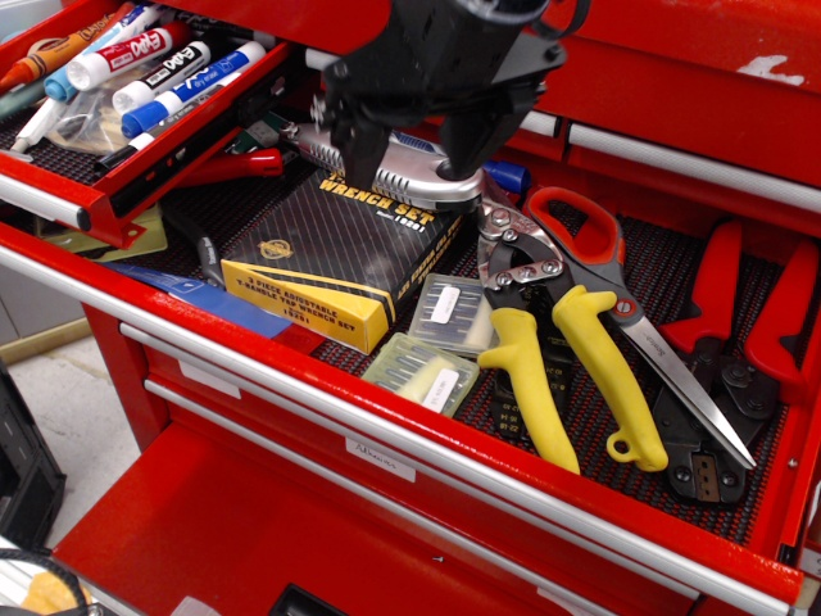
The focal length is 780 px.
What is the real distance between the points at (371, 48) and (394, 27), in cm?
1.4
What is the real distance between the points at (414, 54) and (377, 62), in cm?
1.5
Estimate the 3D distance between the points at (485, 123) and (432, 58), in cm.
6.2
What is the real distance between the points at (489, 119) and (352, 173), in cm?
6.3
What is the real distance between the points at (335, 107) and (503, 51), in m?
0.063
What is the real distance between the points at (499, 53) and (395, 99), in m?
0.045
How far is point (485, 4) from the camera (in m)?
0.241
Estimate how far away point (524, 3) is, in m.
0.246
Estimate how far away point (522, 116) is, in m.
0.318
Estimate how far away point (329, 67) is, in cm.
27.2
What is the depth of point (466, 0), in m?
0.240
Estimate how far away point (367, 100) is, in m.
0.285
